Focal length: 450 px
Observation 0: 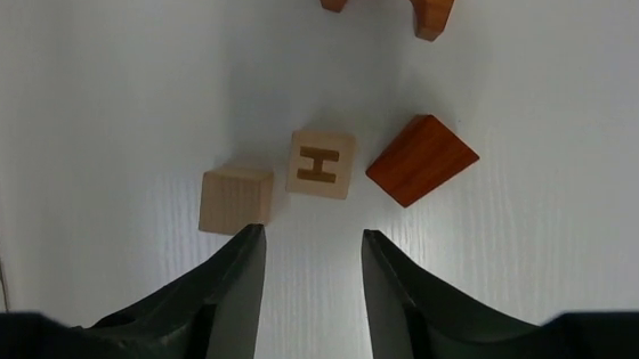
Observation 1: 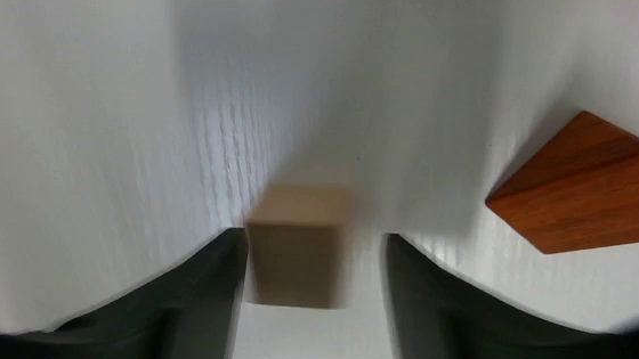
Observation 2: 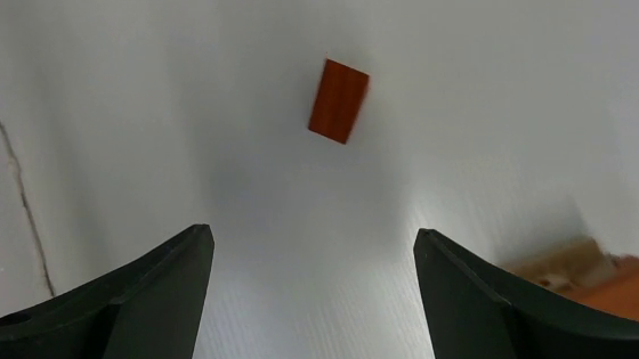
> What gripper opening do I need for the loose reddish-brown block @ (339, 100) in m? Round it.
The loose reddish-brown block @ (339, 100): about 0.03 meters.
